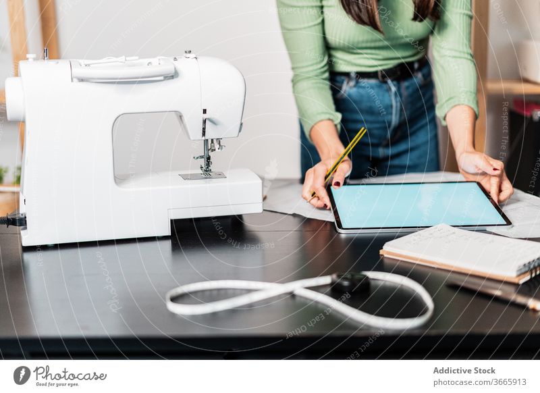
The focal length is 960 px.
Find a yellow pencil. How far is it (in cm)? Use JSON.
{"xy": [341, 157], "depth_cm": 165.7}
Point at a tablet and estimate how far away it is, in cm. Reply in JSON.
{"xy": [414, 207], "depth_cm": 158.6}
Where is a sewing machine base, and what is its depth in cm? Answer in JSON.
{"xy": [136, 207], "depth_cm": 152.1}
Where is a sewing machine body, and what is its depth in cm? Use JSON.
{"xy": [87, 146], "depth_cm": 149.3}
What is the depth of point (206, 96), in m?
1.514
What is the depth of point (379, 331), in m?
1.184
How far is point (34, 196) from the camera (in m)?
1.480
